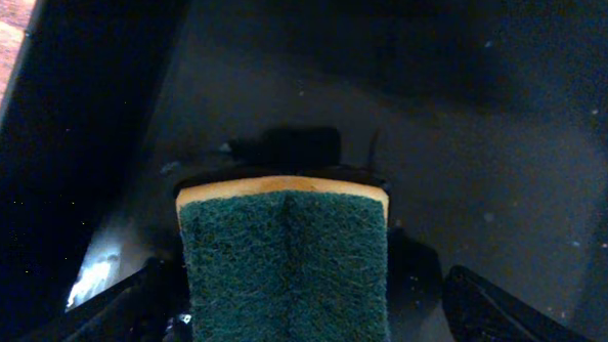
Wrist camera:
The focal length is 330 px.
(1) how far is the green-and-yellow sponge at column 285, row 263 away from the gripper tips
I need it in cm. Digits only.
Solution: 1.7
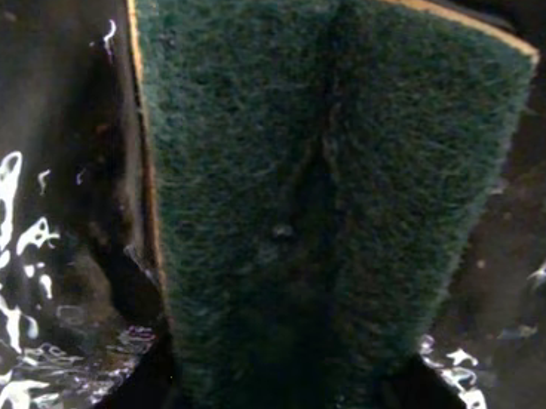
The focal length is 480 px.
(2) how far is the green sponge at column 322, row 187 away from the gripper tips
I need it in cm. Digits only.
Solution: 3.7
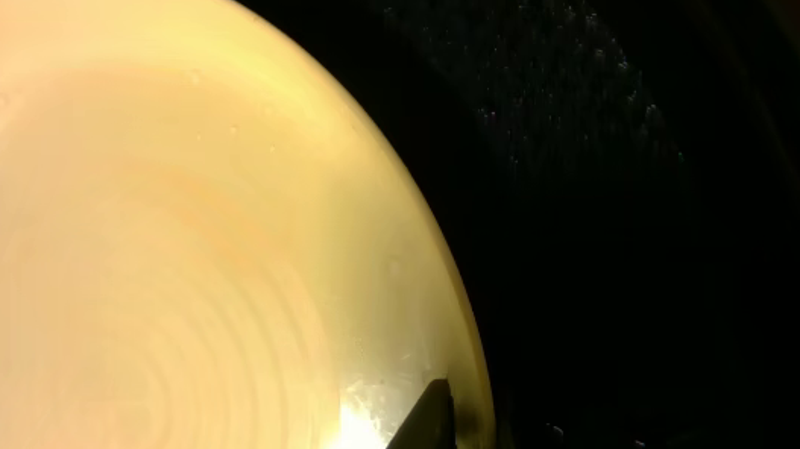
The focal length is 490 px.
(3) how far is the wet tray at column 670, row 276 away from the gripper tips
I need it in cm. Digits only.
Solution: 4.8
